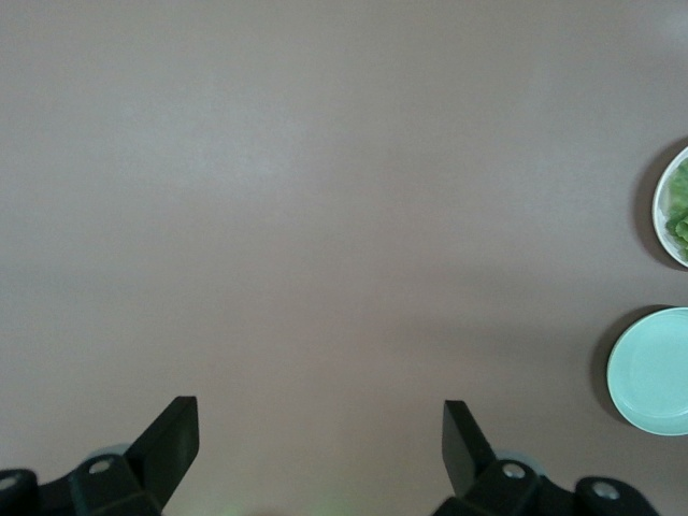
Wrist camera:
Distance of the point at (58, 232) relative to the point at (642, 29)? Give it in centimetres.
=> 88.5 centimetres
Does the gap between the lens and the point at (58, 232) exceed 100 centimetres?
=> No
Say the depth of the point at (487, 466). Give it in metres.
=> 0.112 metres
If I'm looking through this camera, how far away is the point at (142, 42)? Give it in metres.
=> 0.585 metres
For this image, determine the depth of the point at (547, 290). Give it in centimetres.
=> 61.8 centimetres
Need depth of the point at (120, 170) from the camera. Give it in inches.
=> 24.1 inches
